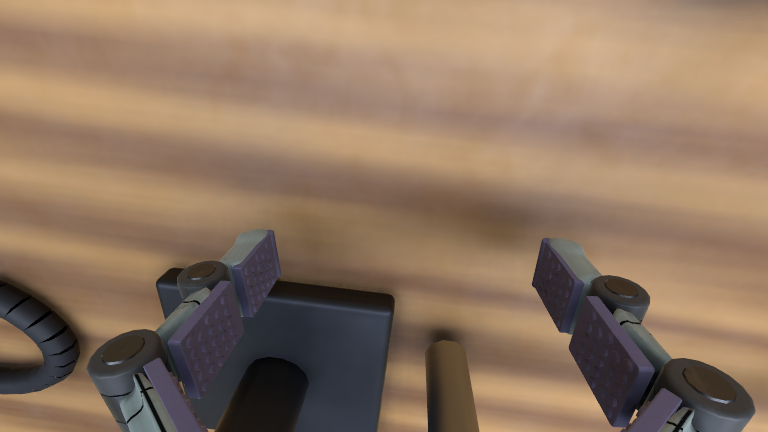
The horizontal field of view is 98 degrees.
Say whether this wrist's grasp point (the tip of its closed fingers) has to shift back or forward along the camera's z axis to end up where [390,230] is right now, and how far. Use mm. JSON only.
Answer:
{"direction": "forward", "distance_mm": 19}

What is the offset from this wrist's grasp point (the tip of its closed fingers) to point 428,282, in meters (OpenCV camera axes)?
(0.014, 0.017, 0.030)

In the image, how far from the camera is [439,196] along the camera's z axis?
5.83 inches

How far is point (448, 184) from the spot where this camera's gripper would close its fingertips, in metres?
0.037

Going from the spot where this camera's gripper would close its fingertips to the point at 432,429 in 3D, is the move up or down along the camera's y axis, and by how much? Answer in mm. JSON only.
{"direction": "down", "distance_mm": 71}

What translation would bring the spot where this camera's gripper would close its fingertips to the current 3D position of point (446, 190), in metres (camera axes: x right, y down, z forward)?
(0.019, -0.028, 0.008)

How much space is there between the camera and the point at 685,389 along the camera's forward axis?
70 mm

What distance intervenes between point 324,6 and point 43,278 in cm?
21.4

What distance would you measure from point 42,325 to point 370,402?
190 mm

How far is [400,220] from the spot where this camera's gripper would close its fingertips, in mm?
22

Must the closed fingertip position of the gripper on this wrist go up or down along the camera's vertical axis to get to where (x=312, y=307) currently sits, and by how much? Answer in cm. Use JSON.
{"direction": "down", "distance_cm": 2.8}

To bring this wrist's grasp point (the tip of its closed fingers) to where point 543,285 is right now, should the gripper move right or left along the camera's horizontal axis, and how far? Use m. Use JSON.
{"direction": "right", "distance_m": 0.053}

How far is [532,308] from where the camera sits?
0.563 feet

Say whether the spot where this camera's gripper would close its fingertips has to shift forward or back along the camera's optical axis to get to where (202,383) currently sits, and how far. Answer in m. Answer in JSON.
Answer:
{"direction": "back", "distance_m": 0.045}

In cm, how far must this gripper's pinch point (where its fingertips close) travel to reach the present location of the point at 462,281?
4.5

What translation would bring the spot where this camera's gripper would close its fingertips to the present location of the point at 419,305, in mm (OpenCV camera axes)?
(11, 31, 37)

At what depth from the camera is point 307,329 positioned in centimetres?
17.0

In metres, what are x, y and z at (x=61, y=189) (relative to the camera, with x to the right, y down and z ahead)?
(-0.155, -0.013, 0.161)

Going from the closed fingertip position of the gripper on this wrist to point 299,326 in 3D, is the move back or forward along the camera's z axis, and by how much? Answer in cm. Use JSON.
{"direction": "forward", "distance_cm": 3.0}

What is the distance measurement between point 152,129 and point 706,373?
198 millimetres
